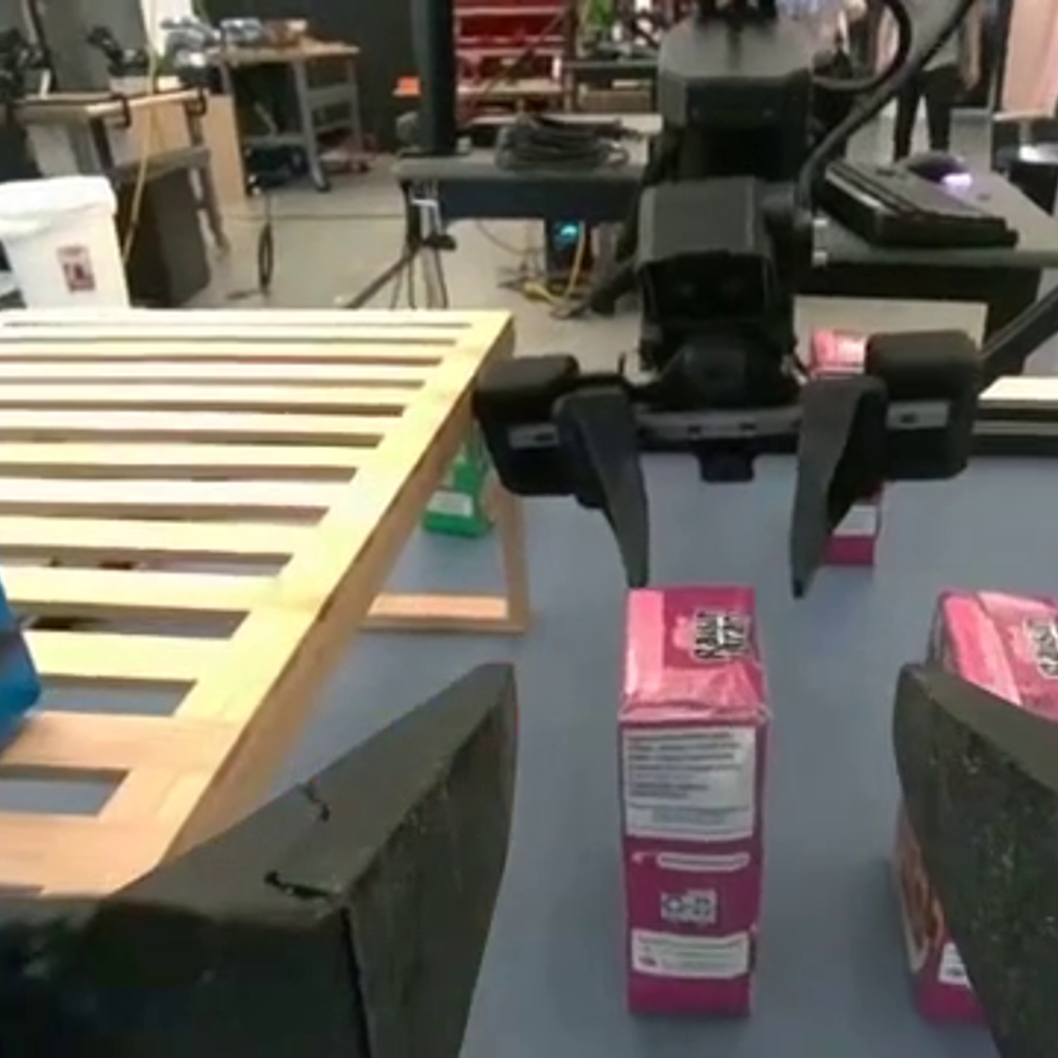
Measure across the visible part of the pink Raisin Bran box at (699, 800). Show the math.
Actual size ≈ 3.8 cm
Endpoints: (624, 800), (759, 800)
Size in pixels = 759 - 624 = 135 px
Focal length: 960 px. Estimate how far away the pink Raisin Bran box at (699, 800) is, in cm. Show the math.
Distance from the camera = focal length * actual size / size in pixels = 960 * 3.8 / 135 = 27.0 cm
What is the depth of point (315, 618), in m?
0.220
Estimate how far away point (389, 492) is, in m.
0.279
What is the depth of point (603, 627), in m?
0.516
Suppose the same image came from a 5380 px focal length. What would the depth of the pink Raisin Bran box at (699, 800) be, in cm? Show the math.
Distance from the camera = focal length * actual size / size in pixels = 5380 * 3.8 / 135 = 151.4 cm
